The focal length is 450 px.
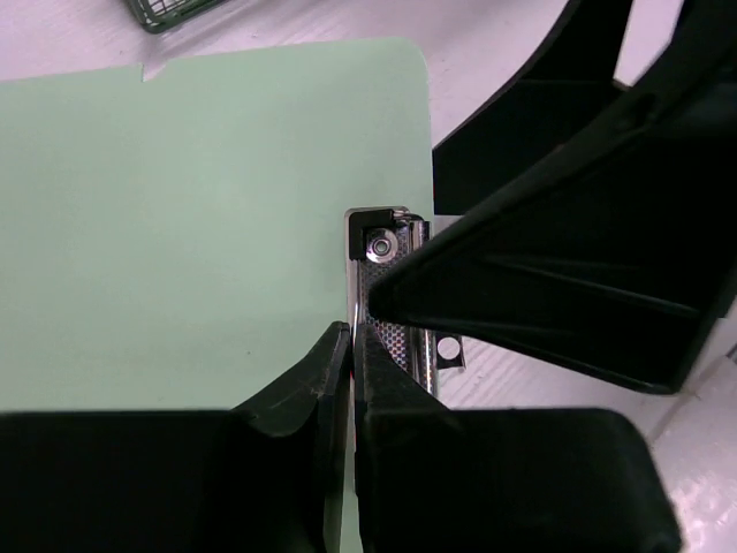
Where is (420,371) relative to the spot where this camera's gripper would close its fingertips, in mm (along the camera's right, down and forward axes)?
(22, 13, 0)

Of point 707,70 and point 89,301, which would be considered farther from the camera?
point 89,301

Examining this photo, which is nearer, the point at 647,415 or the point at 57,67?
the point at 57,67

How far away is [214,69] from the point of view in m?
0.160

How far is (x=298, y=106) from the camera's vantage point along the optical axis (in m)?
0.157

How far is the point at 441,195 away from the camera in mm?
180

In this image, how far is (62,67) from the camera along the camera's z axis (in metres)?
0.222

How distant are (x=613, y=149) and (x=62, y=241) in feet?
0.586

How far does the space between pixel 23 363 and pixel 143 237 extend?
0.216 feet

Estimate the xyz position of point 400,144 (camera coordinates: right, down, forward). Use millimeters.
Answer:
(10, -47, 154)

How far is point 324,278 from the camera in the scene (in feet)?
0.512

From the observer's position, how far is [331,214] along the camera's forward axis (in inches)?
6.15

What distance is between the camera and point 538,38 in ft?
0.917

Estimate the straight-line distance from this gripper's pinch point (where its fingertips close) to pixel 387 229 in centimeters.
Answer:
3.6

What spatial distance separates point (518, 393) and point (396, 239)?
157 millimetres

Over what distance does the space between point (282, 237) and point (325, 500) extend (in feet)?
0.323

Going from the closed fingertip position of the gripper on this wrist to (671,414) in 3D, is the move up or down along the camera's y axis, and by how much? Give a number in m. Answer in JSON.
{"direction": "down", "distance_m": 0.067}

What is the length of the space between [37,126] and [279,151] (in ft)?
0.317

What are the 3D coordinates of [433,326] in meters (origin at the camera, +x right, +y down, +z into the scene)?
(0.017, 0.012, 0.127)

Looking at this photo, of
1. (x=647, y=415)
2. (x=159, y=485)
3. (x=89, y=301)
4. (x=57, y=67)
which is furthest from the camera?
(x=647, y=415)

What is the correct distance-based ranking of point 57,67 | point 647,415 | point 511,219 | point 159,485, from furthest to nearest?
point 647,415 > point 57,67 > point 511,219 > point 159,485

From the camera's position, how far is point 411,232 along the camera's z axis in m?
0.151

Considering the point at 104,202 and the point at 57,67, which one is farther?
the point at 57,67

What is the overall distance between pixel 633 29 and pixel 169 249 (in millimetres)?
320

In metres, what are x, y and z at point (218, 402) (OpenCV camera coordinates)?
(-0.054, 0.042, 0.159)

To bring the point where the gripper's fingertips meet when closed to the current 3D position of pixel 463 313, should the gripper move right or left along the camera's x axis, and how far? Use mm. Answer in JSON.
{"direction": "right", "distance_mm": 31}

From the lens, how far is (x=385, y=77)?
0.154m
